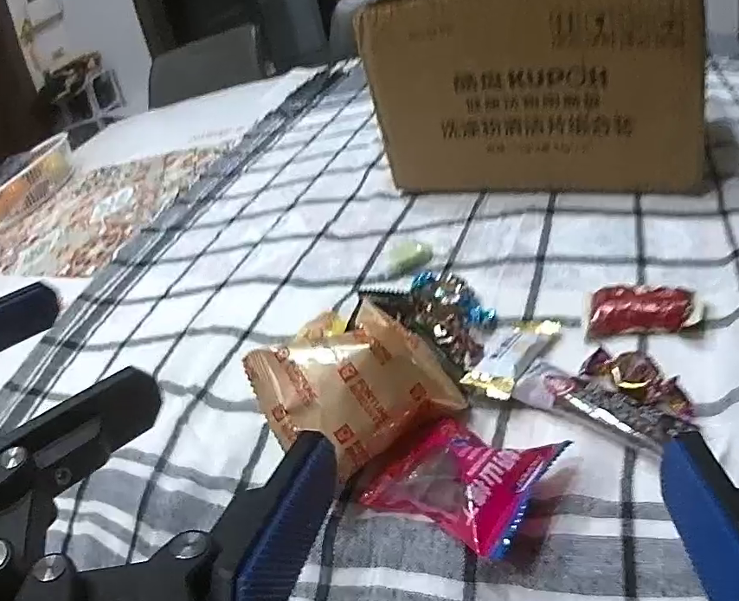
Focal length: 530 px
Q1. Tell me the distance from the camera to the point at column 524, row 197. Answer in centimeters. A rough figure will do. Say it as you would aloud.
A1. Thirty-seven centimetres.

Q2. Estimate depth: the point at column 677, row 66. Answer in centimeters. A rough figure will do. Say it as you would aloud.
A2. Twenty-six centimetres.

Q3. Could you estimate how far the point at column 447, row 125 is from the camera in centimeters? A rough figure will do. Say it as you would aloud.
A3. Thirty-six centimetres.

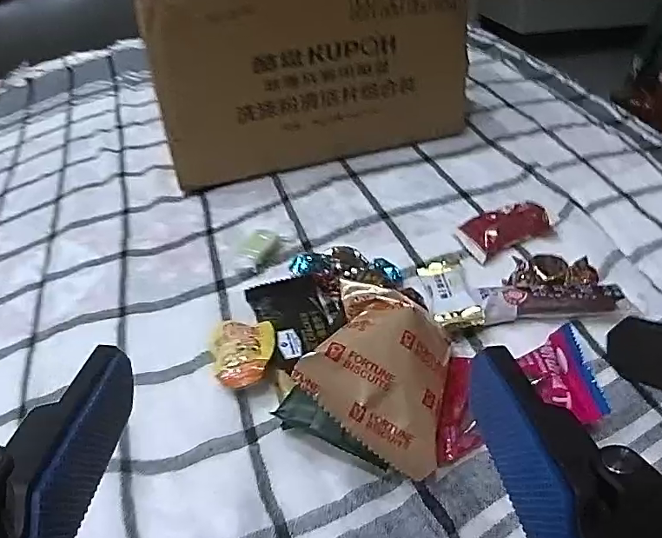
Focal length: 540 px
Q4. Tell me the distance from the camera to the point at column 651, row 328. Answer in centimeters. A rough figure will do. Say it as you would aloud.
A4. Thirteen centimetres.

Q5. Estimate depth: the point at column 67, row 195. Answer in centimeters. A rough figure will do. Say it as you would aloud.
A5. Forty centimetres.

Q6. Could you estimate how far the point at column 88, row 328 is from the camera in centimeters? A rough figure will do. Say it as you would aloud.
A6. Twenty-nine centimetres.

